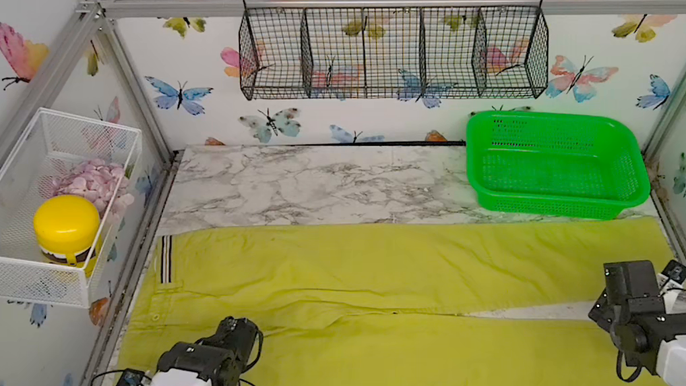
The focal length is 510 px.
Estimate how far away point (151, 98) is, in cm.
114.1
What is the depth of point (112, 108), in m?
1.051
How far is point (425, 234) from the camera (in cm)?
109.3
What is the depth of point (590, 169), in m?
1.204
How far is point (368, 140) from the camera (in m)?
1.273
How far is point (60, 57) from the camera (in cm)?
83.4
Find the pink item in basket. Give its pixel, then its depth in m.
(106, 183), 0.701 m
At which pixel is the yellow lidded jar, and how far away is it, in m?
(66, 227), 0.642 m
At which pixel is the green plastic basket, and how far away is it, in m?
(558, 164), 1.215 m
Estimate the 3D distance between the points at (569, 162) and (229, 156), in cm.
82.2
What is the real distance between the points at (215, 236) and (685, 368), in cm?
86.4
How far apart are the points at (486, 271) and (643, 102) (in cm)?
55.5
